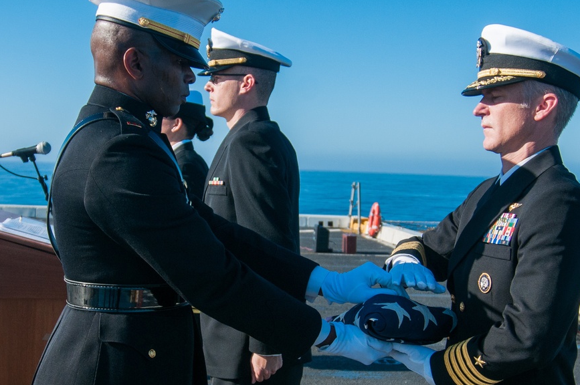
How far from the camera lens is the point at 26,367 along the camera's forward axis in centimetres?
285

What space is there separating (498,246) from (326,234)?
10133mm

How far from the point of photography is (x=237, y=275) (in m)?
1.79

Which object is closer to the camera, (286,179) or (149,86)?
(149,86)

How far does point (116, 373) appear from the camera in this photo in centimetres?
176

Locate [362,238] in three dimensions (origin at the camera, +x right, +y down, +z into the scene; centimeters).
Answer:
(188, 118, 1492)

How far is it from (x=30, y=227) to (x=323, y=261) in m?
8.35

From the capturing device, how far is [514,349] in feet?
6.20

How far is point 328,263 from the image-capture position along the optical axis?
35.7ft

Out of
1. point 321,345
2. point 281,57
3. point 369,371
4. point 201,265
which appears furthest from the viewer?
point 369,371

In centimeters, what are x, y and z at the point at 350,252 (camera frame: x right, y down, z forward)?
(126, 126, 1216)

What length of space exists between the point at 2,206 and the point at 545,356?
17753 mm

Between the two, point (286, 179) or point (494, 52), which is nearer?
point (494, 52)

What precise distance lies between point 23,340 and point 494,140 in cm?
237

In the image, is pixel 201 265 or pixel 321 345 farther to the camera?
pixel 321 345

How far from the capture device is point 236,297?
1.77 m

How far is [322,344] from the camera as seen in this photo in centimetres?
205

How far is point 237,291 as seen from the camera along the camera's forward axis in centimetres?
177

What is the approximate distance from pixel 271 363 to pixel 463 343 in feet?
3.32

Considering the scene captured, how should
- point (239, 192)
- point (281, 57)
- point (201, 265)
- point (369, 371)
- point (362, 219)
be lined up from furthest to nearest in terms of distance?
point (362, 219)
point (369, 371)
point (281, 57)
point (239, 192)
point (201, 265)

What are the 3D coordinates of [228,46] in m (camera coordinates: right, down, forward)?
(-0.37, -0.88, 3.49)

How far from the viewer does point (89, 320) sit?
1791mm

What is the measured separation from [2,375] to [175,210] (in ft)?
5.78
